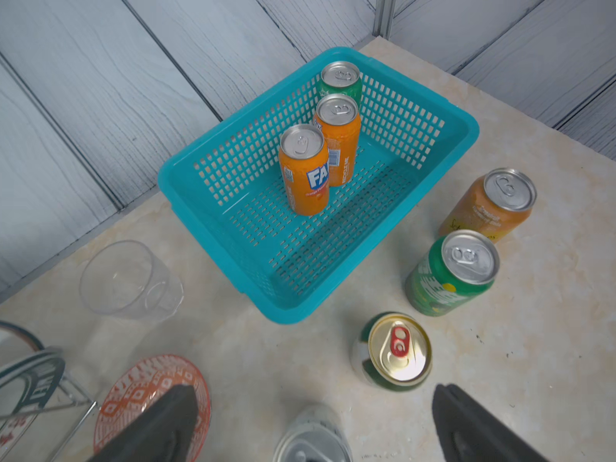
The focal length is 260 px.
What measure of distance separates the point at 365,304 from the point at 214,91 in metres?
0.399

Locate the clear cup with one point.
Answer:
(131, 276)

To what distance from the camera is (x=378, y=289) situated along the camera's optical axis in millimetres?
348

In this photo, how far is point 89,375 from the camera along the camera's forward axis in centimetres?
31.3

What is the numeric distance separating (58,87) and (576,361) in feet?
2.241

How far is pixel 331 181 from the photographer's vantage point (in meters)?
0.402

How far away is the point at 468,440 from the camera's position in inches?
2.73

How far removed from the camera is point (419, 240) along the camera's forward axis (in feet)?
1.241

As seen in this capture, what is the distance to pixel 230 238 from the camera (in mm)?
387

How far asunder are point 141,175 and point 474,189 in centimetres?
48.9

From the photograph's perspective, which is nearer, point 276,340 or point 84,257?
point 276,340

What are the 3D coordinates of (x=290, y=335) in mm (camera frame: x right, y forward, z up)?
(-22, 325, -126)

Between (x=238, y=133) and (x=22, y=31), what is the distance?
0.732ft

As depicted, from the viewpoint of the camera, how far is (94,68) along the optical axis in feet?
1.061

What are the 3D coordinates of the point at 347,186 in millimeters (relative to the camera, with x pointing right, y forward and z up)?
(64, 421, 66)

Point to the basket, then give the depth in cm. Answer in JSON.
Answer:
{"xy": [279, 314], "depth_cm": 23.9}

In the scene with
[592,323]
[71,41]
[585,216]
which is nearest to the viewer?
[71,41]

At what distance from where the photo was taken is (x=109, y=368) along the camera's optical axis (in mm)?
316

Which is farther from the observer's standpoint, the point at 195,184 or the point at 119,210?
the point at 119,210
